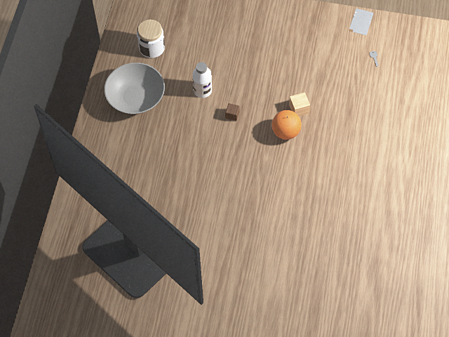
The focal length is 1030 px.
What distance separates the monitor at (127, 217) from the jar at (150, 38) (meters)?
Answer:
About 0.66 m.
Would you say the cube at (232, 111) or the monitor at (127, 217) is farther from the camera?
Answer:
The cube.
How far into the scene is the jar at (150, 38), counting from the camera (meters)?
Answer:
About 2.91 m.
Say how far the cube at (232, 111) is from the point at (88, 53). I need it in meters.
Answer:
About 0.74 m.
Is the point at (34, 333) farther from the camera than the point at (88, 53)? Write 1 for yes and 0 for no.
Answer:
0
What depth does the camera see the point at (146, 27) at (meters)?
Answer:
About 2.92 m.
